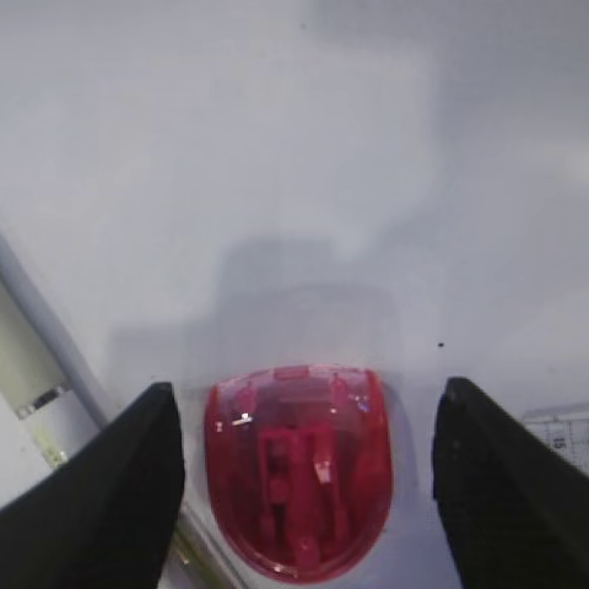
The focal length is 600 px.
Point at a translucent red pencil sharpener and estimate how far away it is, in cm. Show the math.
Pixel: (296, 435)
Opposite edges: (209, 483), (390, 465)
Apparent size = sqrt((390 - 209)^2 + (483 - 465)^2) = 182 px
Physical size ≈ 3.7 cm
Distance = focal length * physical size / apparent size = 600 * 3.7 / 182 = 12.2 cm
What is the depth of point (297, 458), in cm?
12.1
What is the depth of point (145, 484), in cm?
9.5
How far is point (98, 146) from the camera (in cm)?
13.3
